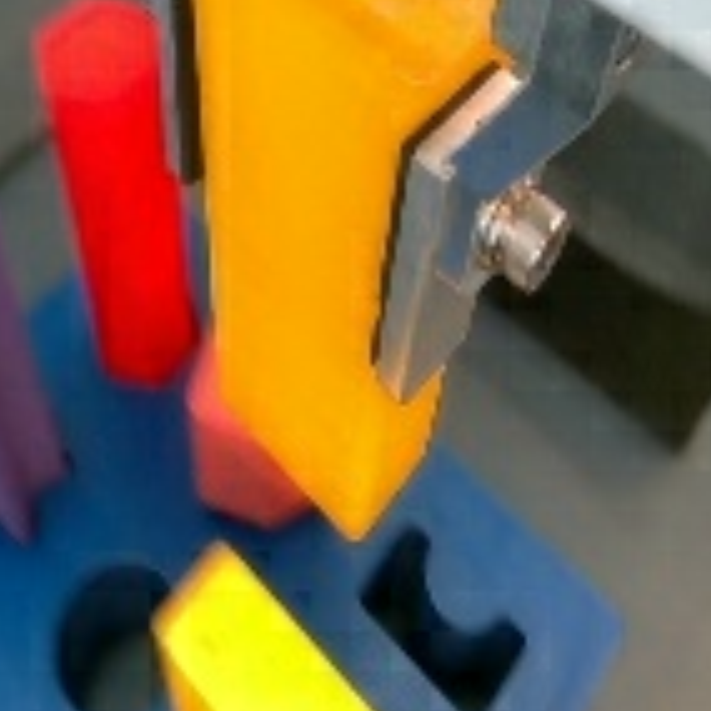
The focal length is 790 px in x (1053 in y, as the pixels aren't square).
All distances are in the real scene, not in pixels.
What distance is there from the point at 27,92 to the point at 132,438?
202 millimetres

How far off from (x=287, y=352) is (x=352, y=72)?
0.201 feet

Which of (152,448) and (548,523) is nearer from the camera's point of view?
(152,448)

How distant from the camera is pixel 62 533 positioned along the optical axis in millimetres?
264

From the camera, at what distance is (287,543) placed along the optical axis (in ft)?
0.89

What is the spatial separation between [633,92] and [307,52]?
39.5 cm

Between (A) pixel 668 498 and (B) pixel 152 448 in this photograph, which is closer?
(B) pixel 152 448

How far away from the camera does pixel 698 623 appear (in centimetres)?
32.9

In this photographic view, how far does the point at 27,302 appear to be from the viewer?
0.37 metres

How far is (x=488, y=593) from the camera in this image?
0.27 m

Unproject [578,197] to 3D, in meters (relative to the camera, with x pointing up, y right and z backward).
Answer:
(0.061, 0.114, -0.427)

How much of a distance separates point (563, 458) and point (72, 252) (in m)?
0.25

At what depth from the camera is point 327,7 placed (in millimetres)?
125

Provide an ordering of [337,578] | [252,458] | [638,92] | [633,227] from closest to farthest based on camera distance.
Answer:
[252,458]
[337,578]
[633,227]
[638,92]

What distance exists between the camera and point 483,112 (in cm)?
11.7

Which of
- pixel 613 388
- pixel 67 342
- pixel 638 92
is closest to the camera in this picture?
pixel 67 342

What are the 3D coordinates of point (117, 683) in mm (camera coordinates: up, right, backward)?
(-93, -89, -282)

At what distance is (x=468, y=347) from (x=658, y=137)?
12.9 cm

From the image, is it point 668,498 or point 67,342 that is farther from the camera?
point 668,498

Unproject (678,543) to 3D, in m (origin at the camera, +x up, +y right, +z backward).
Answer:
(-0.060, 0.134, -0.345)

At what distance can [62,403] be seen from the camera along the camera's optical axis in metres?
0.29

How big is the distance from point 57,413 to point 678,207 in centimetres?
30.8

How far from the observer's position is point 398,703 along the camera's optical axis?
0.822ft
